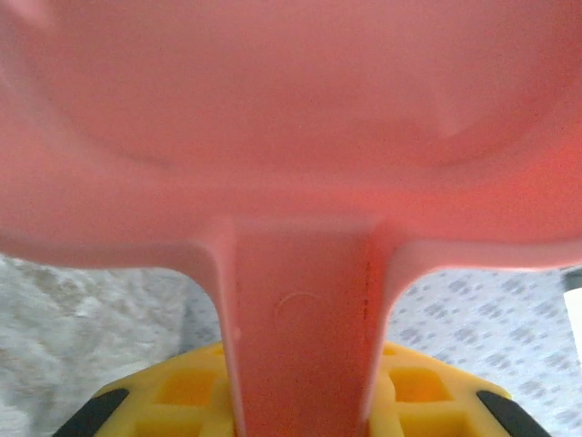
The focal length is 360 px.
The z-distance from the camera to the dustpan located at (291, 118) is 78 millimeters.
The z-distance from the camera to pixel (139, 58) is 75 millimeters.
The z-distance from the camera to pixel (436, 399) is 68 millimeters.
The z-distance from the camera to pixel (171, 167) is 77 millimeters.
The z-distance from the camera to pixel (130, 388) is 64 millimeters.
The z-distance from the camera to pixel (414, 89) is 77 millimeters.
